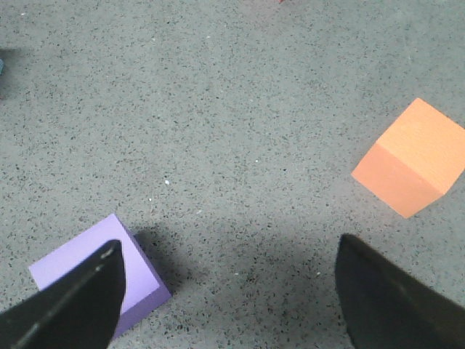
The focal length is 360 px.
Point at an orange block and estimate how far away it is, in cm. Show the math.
Pixel: (414, 163)
Edge pixels: (384, 201), (449, 119)
Size in the image = sqrt((449 - 384)^2 + (201 - 119)^2) = 105 px
Actual size ≈ 8.2 cm
Depth = focal length * actual size / size in the image = 360 * 8.2 / 105 = 28.1 cm
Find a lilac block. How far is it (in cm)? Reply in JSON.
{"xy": [147, 292], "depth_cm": 22.3}
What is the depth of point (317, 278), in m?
0.289
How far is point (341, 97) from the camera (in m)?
0.365
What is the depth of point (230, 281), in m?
0.286
